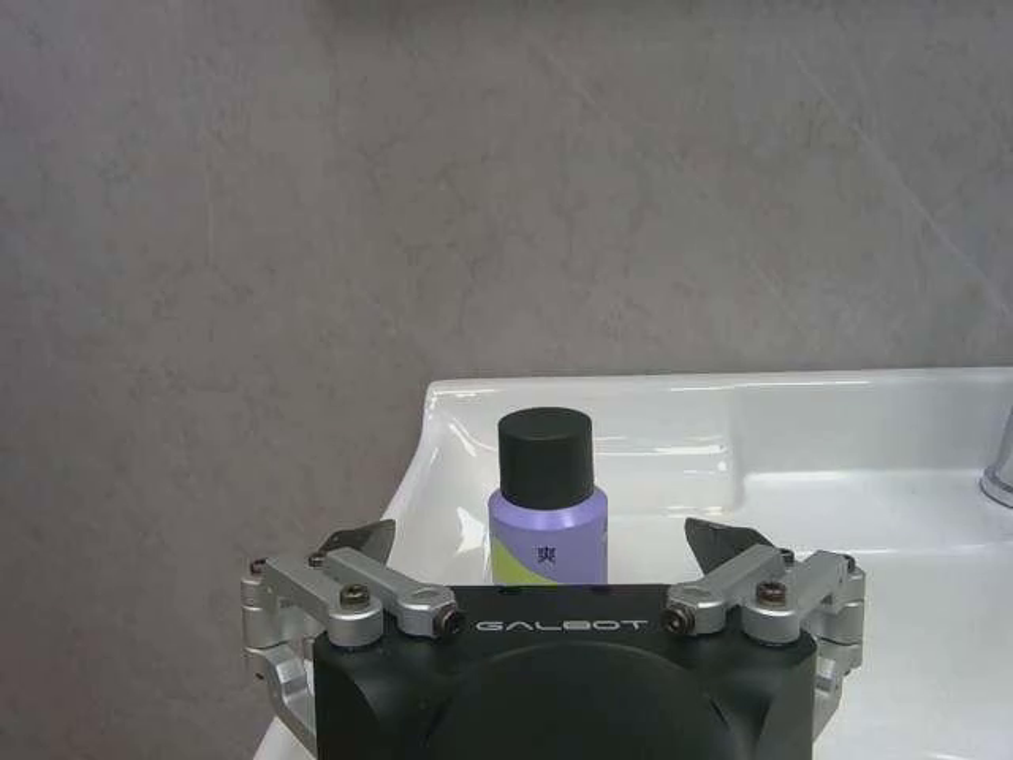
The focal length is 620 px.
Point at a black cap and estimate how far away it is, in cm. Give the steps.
Position in the image: (546, 463)
Edges: (543, 407), (548, 508)
Size in pixels = sqrt((548 - 543)**2 + (508 - 407)**2) = 101 px
Physical size ~ 3.8 cm
Distance from the camera = focal length * physical size / size in pixels = 620 * 3.8 / 101 = 23.3 cm
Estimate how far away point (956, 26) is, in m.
0.38
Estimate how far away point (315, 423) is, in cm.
48.6
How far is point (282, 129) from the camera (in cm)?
42.1
